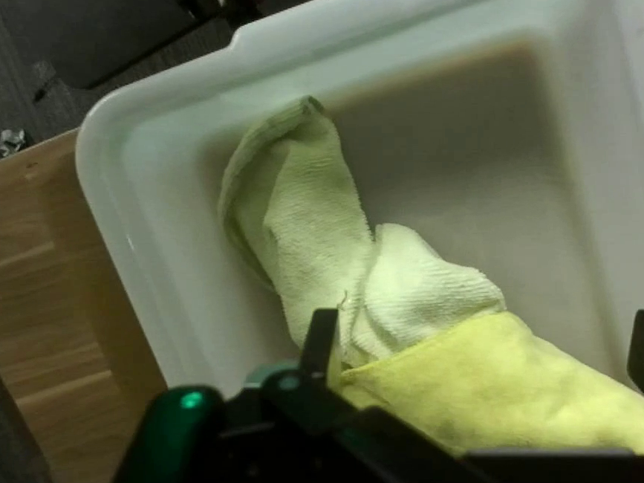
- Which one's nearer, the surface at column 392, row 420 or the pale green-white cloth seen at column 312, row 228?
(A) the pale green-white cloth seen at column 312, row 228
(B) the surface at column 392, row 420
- B
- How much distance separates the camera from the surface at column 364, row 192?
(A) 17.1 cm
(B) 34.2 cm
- B
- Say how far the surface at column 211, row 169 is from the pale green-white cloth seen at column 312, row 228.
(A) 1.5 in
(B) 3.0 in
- B
